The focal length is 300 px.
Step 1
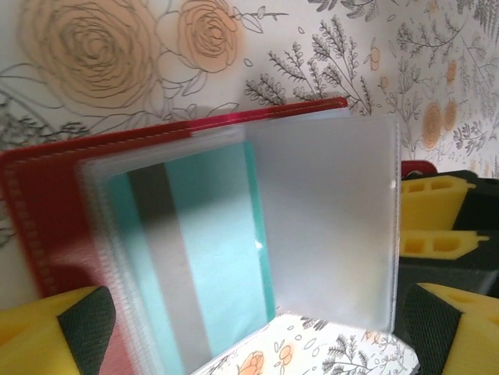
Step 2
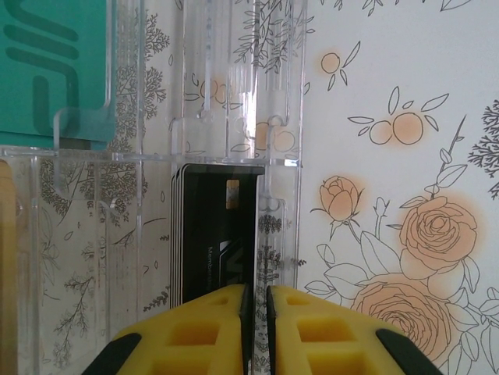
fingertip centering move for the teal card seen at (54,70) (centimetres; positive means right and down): (-6, -6)
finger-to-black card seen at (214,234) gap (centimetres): 3
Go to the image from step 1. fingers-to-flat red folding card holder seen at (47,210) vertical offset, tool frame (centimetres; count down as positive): -3
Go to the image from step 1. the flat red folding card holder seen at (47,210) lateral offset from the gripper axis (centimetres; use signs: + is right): -6
